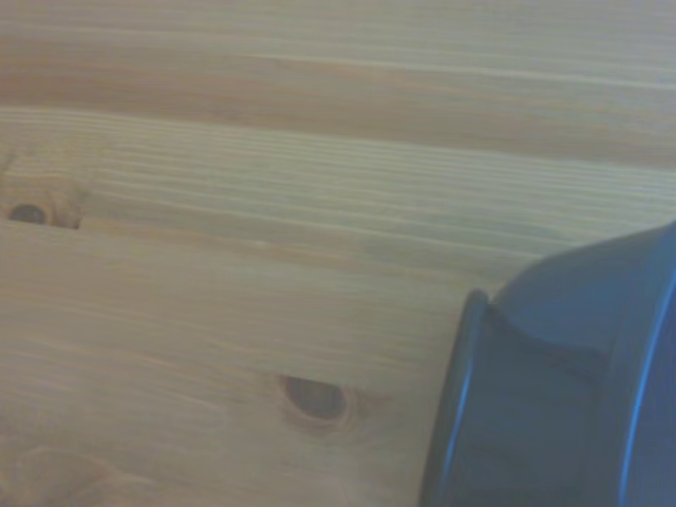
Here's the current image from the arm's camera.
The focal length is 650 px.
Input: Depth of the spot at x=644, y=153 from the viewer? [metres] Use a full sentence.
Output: The distance between the camera and the spot at x=644, y=153 comes out to 0.253 m.
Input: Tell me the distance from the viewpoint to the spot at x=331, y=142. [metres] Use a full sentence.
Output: From where the picture was taken, the spot at x=331, y=142 is about 0.279 m away.
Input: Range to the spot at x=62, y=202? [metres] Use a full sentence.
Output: Relative to the camera, the spot at x=62, y=202 sits at a depth of 0.296 m.
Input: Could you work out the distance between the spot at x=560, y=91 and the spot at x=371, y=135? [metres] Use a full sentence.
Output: The vector from the spot at x=560, y=91 to the spot at x=371, y=135 has a length of 0.078 m.
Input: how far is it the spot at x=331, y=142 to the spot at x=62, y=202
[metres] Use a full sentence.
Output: The spot at x=62, y=202 lies at a distance from the spot at x=331, y=142 of about 0.125 m.
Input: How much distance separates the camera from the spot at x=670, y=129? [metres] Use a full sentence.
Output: Judging by eye, the spot at x=670, y=129 is 0.254 m from the camera.
